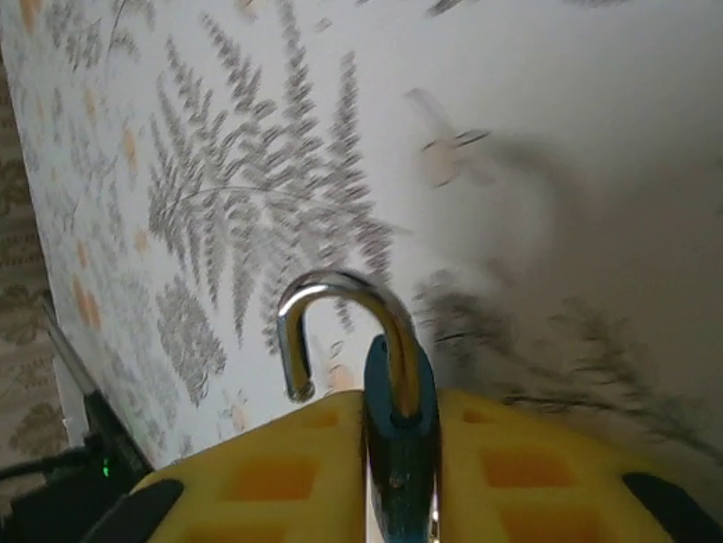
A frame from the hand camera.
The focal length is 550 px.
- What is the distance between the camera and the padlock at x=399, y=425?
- That's 83 mm.
